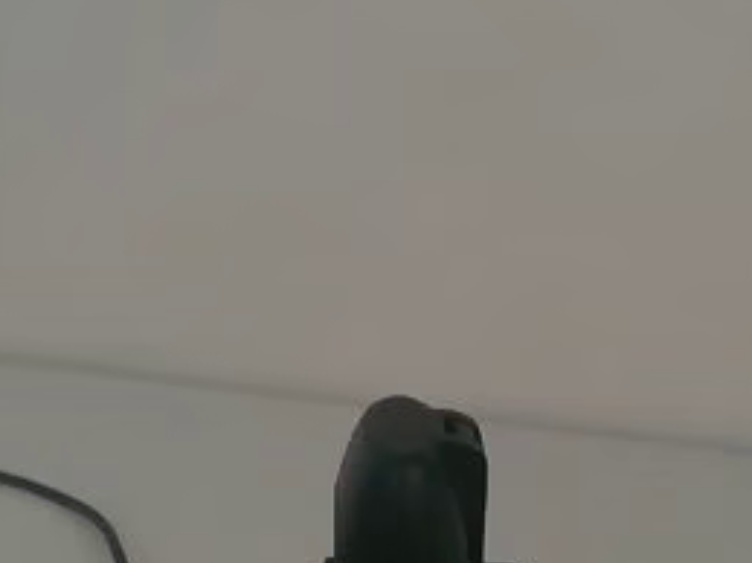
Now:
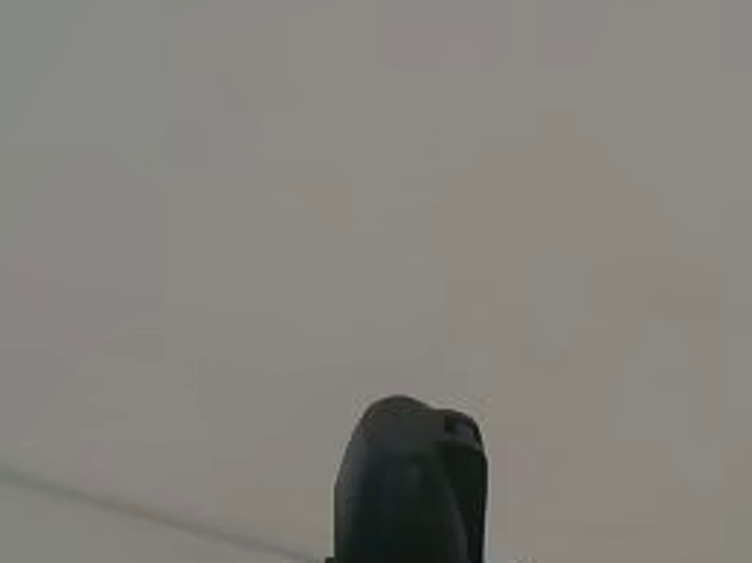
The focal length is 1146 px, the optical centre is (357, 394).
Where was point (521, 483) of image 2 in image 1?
[342, 269]
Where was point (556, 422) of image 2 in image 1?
[373, 204]
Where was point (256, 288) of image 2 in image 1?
[55, 92]
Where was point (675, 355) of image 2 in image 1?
[485, 125]
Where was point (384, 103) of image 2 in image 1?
out of view
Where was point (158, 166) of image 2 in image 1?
out of view
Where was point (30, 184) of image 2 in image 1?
out of view
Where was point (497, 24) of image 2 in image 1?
out of view
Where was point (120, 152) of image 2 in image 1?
out of view
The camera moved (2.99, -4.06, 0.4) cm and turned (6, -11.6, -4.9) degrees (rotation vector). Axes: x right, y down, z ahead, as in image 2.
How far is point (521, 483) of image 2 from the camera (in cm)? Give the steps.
Match in image 1: (342, 269)
Lens distortion: small
With the camera's turn undone = (342, 269) rotated by (-6, 11.6, 4.9) degrees = (582, 398)
Shift in y = 398 - 483 = -85 px
Pixels from centre = 398 - 394 = 4 px
Depth = (focal length * move down - pixels from centre * move ahead) / shift = (1146 * (-4.06) - 4 * 0.4) / (-85) = (-4652.76 - 1.6) / (-85) = -4654.36 / (-85) = 54.8 cm
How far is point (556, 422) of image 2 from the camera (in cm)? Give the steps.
Match in image 1: (373, 204)
Lens distortion: small
With the camera's turn undone = (373, 204) rotated by (-6, 11.6, 4.9) degrees = (619, 335)
Shift in y = 335 - 422 = -87 px
Pixels from centre = 335 - 394 = -59 px
Depth = (focal length * move down - pixels from centre * move ahead) / shift = (1146 * (-4.06) - (-59) * 0.4) / (-87) = (-4652.76 - (-23.6)) / (-87) = -4629.16 / (-87) = 53.2 cm
